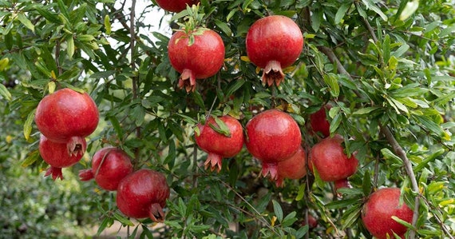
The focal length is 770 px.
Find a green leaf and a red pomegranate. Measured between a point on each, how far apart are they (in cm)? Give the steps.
Green leaf: at (29, 124), depth ≈ 122.5 cm
Red pomegranate: at (274, 45), depth ≈ 117.1 cm
Difference in the image plane ≈ 40.7 cm
Depth difference = 122.5 − 117.1 = 5.4 cm
Straight-line distance = √(difference in the image plane² + depth difference²) = √(40.7² + 5.4²) = 41.1 cm
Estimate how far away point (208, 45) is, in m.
1.171
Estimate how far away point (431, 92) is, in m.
1.329
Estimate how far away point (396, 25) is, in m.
1.338
